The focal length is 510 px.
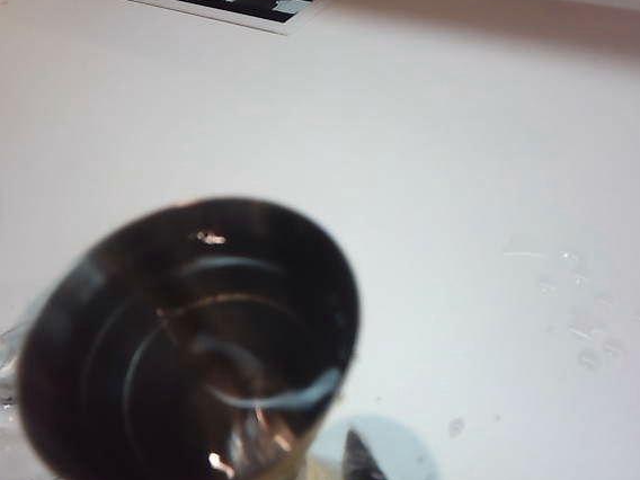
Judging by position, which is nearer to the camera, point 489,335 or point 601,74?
point 489,335

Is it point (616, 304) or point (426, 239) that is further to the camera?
point (426, 239)

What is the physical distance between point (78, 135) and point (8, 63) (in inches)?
5.53

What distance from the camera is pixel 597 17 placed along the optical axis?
0.355m

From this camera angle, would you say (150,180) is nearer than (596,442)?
No

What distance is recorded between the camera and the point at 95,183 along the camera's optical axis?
28.1cm

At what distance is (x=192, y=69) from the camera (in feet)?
1.178

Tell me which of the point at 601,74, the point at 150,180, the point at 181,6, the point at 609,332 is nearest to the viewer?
the point at 609,332

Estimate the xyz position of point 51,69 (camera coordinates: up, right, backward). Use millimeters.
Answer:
(127, -199, -379)

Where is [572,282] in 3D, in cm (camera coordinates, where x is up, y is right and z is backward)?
(-1.7, 10.2, -20.9)

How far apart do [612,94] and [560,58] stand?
47 mm

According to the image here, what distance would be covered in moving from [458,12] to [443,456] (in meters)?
0.323

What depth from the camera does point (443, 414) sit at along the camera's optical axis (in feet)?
0.579

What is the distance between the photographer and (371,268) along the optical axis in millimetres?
223

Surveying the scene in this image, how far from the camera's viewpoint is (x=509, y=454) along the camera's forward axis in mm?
166

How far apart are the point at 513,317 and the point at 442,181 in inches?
3.25

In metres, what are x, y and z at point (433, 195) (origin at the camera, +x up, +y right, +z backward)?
(0.022, 0.055, -0.250)

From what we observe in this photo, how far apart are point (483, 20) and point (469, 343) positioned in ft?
0.875

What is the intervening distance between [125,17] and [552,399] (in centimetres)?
42.7

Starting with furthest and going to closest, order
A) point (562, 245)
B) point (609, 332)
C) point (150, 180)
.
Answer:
point (150, 180), point (562, 245), point (609, 332)

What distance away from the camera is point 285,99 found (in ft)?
1.054

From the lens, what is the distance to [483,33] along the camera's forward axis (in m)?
0.355

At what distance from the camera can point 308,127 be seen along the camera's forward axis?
0.299 m
